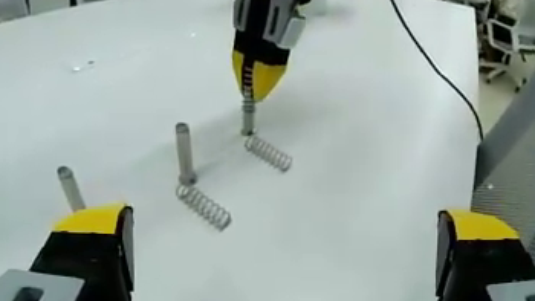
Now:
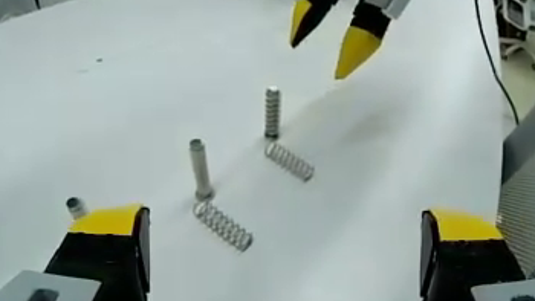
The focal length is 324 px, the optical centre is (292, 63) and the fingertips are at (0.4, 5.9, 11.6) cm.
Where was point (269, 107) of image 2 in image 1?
[246, 110]
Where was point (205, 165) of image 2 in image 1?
[189, 149]
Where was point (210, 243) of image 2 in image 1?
[192, 222]
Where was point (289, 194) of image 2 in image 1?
[268, 182]
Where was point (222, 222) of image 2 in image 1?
[202, 202]
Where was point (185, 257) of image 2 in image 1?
[167, 233]
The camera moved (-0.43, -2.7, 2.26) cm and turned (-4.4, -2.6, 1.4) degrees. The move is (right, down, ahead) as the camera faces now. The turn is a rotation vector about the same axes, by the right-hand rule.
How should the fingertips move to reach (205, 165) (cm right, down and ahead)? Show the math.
Same point in image 1: (189, 149)
Lens distortion: small
Without the rotation = (189, 149) rotated by (4.4, 2.6, -1.4) degrees = (208, 124)
Parallax in y = 124 - 165 = -41 px
Pixels from centre = 124 - 63 = 61 px
Depth = (focal length * move down - pixels from centre * move ahead) / parallax = (324 * (-2.7) - 61 * 2.26) / (-41) = (-874.8 - 137.86) / (-41) = -1012.66 / (-41) = 24.7 cm
Right of the camera ≈ -7.0 cm
Down from the camera ≈ 8.2 cm
From the fingertips = (right, down, depth) - fingertips = (-7.0, 8.2, 24.7) - (0.4, 5.9, 11.6) = (-7.4, 2.3, 13.1) cm
Between the fingers? no
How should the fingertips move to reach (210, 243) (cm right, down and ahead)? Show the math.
Same point in image 1: (192, 222)
Lens distortion: too large to triangulate
Estimated depth ≈ 20.8 cm
Right of the camera ≈ -6.0 cm
Down from the camera ≈ 13.3 cm
From the fingertips = (right, down, depth) - fingertips = (-6.0, 13.3, 20.8) - (0.4, 5.9, 11.6) = (-6.4, 7.4, 9.2) cm
Between the fingers? no
